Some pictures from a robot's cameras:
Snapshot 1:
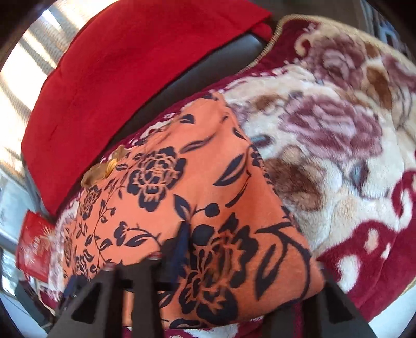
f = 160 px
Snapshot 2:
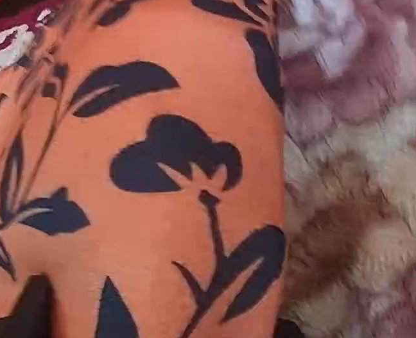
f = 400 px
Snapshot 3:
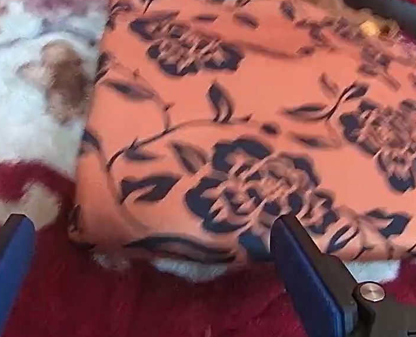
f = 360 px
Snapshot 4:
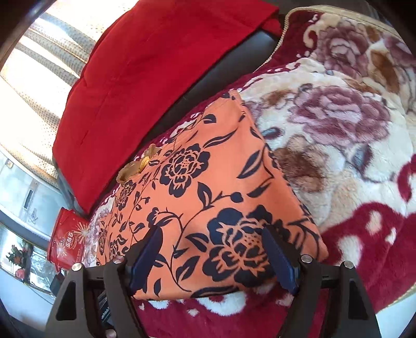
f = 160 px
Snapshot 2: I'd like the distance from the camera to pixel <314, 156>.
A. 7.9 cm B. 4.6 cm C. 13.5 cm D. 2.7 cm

C. 13.5 cm

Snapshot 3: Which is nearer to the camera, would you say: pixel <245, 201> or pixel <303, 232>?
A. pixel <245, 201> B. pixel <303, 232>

B. pixel <303, 232>

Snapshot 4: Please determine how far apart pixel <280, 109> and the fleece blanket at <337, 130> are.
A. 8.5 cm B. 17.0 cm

A. 8.5 cm

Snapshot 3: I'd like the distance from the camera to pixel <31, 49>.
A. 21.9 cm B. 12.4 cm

A. 21.9 cm

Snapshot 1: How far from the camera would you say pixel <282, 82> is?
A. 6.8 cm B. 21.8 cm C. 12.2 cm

B. 21.8 cm

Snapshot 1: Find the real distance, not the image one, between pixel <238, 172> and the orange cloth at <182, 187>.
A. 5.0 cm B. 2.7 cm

A. 5.0 cm

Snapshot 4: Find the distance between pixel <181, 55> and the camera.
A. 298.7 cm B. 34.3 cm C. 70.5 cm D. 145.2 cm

B. 34.3 cm

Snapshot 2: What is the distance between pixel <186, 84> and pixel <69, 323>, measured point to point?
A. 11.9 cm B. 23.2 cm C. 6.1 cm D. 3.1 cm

C. 6.1 cm

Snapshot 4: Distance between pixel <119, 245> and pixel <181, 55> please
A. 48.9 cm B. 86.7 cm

A. 48.9 cm

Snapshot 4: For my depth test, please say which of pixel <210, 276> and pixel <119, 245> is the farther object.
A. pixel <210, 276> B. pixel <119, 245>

B. pixel <119, 245>

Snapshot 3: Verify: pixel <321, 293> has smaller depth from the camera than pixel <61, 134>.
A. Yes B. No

A. Yes

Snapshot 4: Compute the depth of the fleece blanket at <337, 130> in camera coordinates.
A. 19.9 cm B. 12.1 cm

B. 12.1 cm

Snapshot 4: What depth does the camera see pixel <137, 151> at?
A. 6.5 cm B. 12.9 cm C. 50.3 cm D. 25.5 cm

C. 50.3 cm

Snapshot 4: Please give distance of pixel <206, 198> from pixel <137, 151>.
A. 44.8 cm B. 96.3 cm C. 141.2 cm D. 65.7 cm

A. 44.8 cm

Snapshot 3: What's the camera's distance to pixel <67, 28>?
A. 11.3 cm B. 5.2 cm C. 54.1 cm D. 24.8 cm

D. 24.8 cm

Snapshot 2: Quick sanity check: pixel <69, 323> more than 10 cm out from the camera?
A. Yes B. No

B. No

